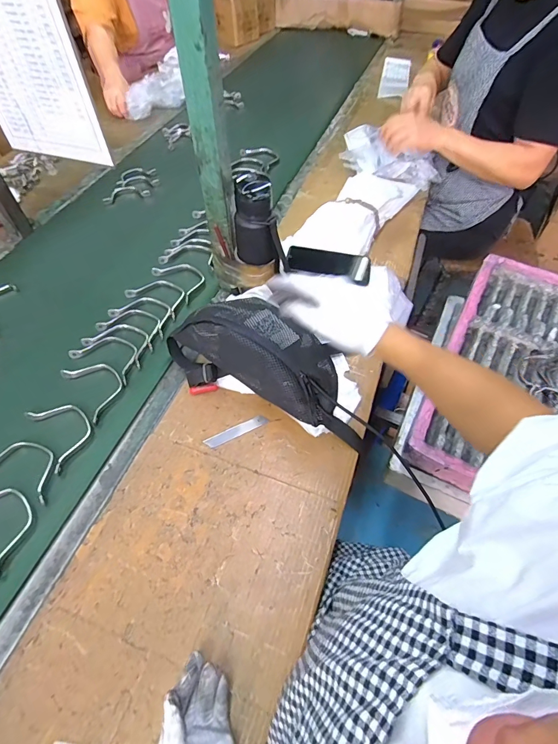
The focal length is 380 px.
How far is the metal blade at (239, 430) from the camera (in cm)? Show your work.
Opposite edges: (206, 446), (265, 417)
True size ~ 10.4 cm
Apparent size = sqrt((265 - 206)**2 + (446 - 417)**2) = 66 px
Distance from the camera = focal length * true size / apparent size = 380 * 10.4 / 66 = 59.9 cm
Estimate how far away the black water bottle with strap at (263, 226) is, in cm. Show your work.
Opposite edges: (244, 172), (263, 266)
True size ~ 16.3 cm
Apparent size = sqrt((263 - 244)**2 + (266 - 172)**2) = 96 px
Distance from the camera = focal length * true size / apparent size = 380 * 16.3 / 96 = 64.5 cm
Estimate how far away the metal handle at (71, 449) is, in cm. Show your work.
Opposite edges: (29, 411), (60, 475)
True size ~ 11.1 cm
Apparent size = sqrt((60 - 29)**2 + (475 - 411)**2) = 71 px
Distance from the camera = focal length * true size / apparent size = 380 * 11.1 / 71 = 59.4 cm
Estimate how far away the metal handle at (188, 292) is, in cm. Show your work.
Opposite edges: (153, 267), (191, 300)
True size ~ 10.6 cm
Apparent size = sqrt((191 - 153)**2 + (300 - 267)**2) = 50 px
Distance from the camera = focal length * true size / apparent size = 380 * 10.6 / 50 = 80.6 cm
